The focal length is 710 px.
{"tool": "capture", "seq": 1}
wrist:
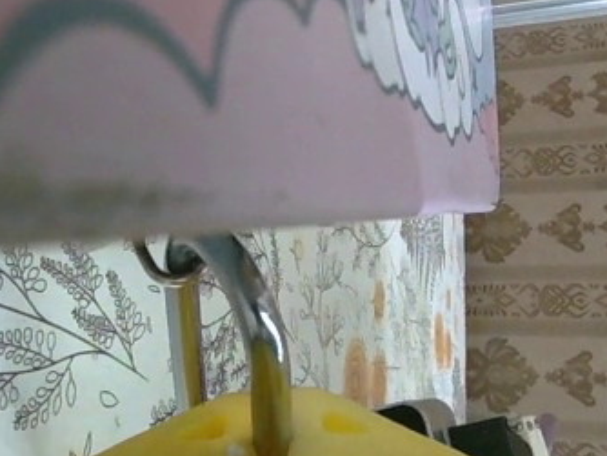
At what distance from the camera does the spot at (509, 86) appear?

Along the camera's viewing axis, the spot at (509, 86) is 0.76 m out.

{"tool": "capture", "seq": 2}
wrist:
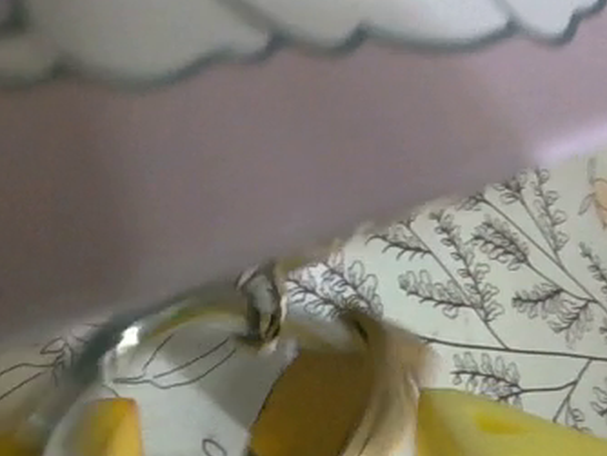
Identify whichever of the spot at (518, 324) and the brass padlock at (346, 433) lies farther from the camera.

Of the pair the spot at (518, 324) and the brass padlock at (346, 433), the one farther out is the spot at (518, 324).

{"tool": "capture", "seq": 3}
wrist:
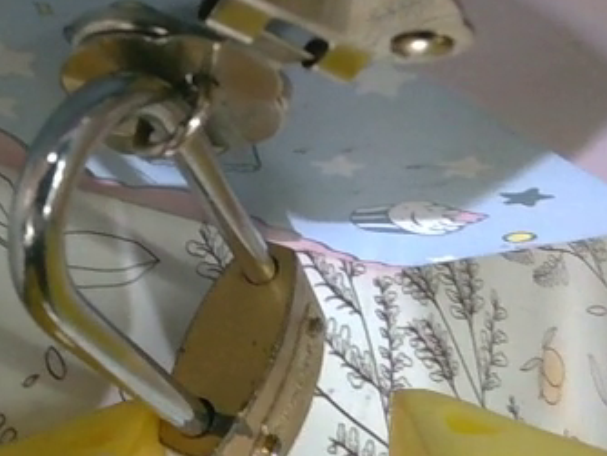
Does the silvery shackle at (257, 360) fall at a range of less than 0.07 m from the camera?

no

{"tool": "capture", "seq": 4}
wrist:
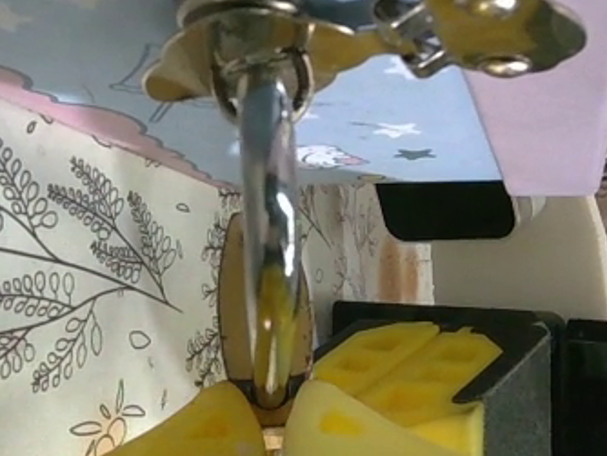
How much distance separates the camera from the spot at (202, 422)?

The spot at (202, 422) appears at a camera distance of 0.08 m.

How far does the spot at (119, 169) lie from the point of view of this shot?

The depth of the spot at (119, 169) is 0.12 m.

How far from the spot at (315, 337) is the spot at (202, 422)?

A straight line from the spot at (202, 422) to the spot at (315, 337) would be 0.13 m long.

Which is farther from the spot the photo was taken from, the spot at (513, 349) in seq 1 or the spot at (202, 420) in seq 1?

Depth comparison of the spot at (513, 349) in seq 1 and the spot at (202, 420) in seq 1: the farther is the spot at (513, 349) in seq 1.

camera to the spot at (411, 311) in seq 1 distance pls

The camera's distance to the spot at (411, 311) in seq 1 comes out to 0.43 m.

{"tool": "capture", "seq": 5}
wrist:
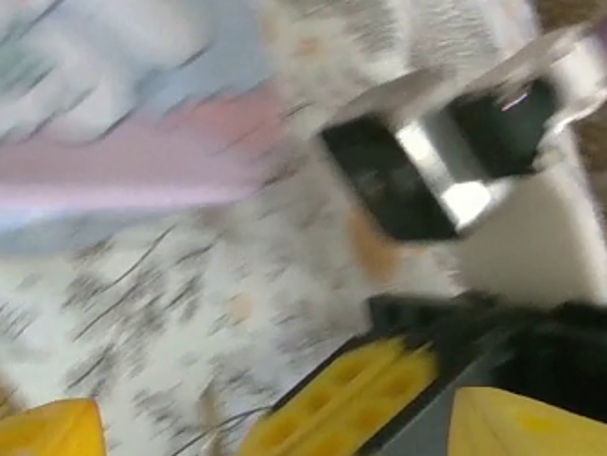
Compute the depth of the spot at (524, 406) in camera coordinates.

In camera coordinates, the spot at (524, 406) has a depth of 0.09 m.

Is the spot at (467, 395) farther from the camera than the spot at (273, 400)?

no

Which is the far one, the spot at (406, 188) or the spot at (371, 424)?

Comparing the spot at (371, 424) and the spot at (406, 188), the more distant object is the spot at (406, 188).

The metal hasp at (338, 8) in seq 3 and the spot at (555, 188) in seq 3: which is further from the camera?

Between the metal hasp at (338, 8) in seq 3 and the spot at (555, 188) in seq 3, the one lying at greater depth is the spot at (555, 188) in seq 3.

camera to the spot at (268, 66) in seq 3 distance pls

The z-distance from the camera to the spot at (268, 66) in seq 3 is 0.06 m.

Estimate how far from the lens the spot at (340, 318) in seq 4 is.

Seen from the camera, the spot at (340, 318) in seq 4 lies at a depth of 0.22 m.

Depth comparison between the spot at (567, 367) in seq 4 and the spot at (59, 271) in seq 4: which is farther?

Of the spot at (567, 367) in seq 4 and the spot at (59, 271) in seq 4, the camera is farther from the spot at (567, 367) in seq 4.

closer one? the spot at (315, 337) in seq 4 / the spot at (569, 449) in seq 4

Comparing the spot at (315, 337) in seq 4 and the spot at (569, 449) in seq 4, the smaller distance from the camera belongs to the spot at (569, 449) in seq 4.

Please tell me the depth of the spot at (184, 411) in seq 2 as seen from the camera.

The scene depth at the spot at (184, 411) in seq 2 is 0.11 m.

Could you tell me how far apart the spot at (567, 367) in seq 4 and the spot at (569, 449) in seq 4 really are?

A straight line from the spot at (567, 367) in seq 4 to the spot at (569, 449) in seq 4 would be 0.02 m long.

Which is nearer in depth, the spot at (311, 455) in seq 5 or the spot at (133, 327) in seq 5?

Measured from the camera, the closer of the spot at (311, 455) in seq 5 and the spot at (133, 327) in seq 5 is the spot at (311, 455) in seq 5.

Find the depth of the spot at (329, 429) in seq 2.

The camera is separated from the spot at (329, 429) in seq 2 by 0.11 m.

